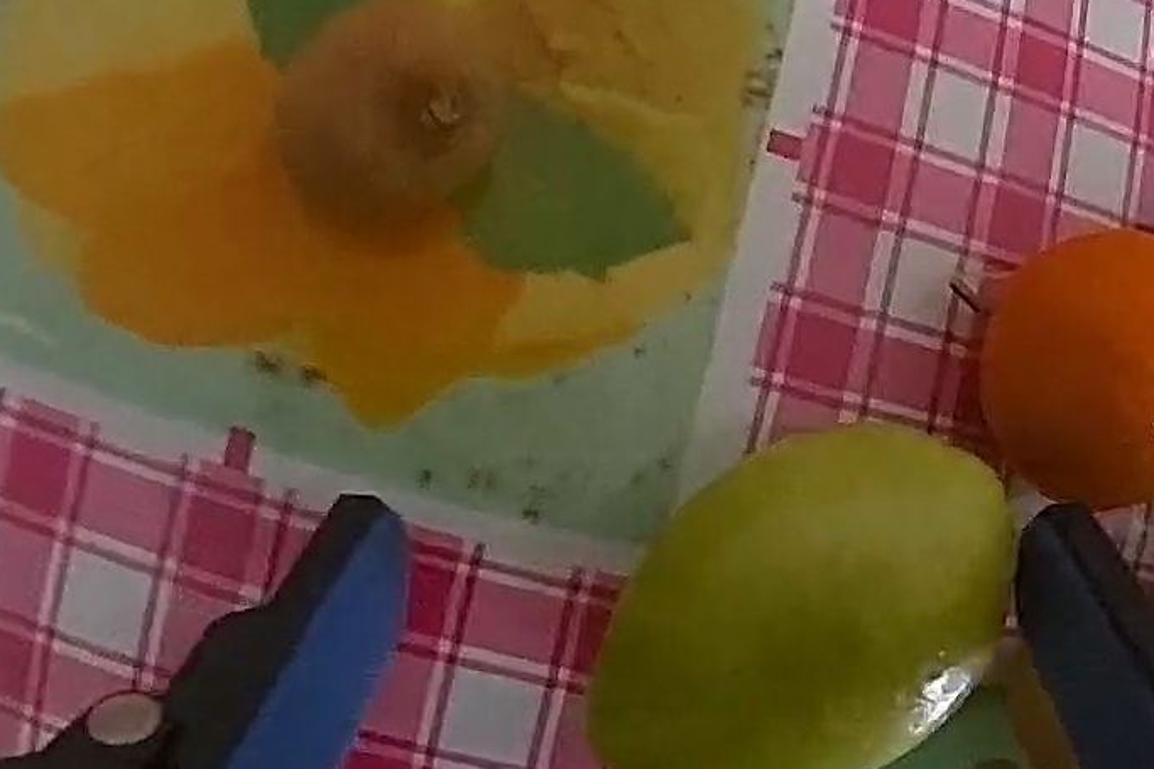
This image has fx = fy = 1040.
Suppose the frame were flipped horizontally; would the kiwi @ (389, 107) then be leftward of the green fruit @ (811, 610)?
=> no
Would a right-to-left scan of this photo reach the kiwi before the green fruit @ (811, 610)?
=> no
